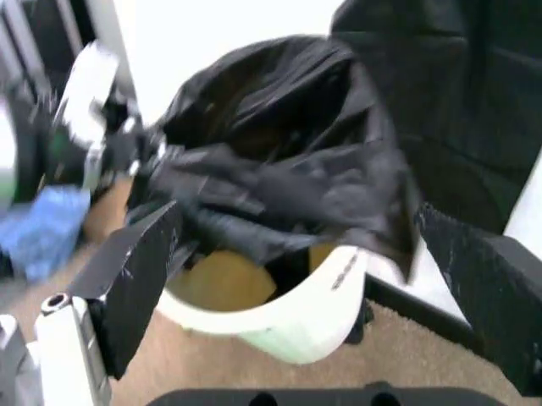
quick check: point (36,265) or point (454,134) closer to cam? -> Point (454,134) is closer.
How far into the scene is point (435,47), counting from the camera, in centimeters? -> It's roughly 38.5 cm from the lens.
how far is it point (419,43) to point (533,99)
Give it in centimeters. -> Straight line: 14.4 cm.
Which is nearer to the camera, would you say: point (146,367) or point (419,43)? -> Should be point (419,43).
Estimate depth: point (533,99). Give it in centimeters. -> Approximately 32.5 cm.
